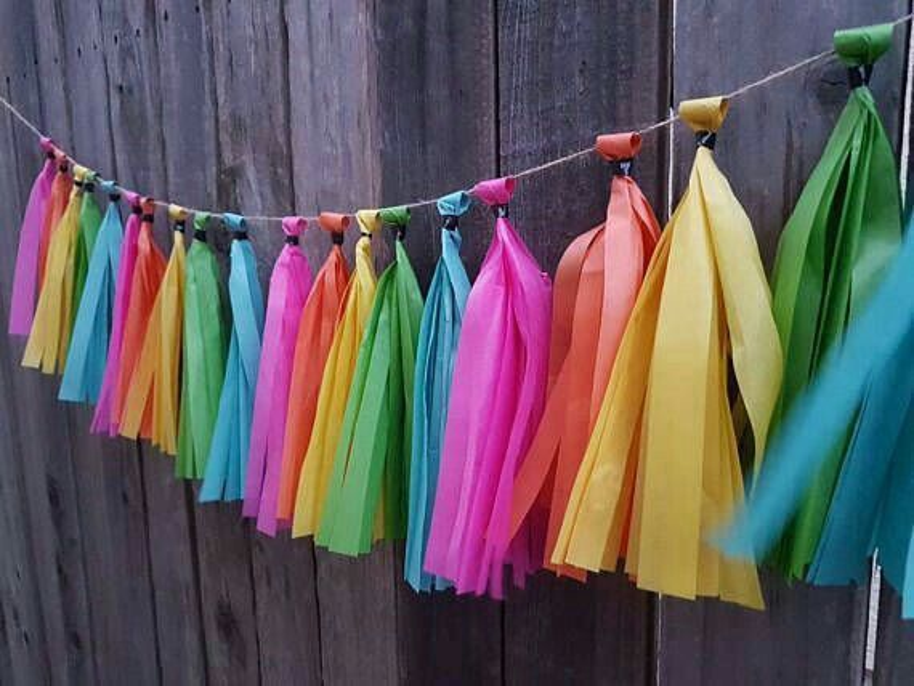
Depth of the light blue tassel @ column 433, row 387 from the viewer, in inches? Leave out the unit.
37.2

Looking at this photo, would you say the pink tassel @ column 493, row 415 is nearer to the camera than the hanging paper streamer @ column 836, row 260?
No.

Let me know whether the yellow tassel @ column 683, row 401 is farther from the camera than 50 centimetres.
Yes.

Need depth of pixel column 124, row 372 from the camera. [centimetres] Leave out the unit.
120.3

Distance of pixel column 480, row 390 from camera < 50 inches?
Yes.

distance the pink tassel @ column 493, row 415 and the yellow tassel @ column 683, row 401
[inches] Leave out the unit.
6.5

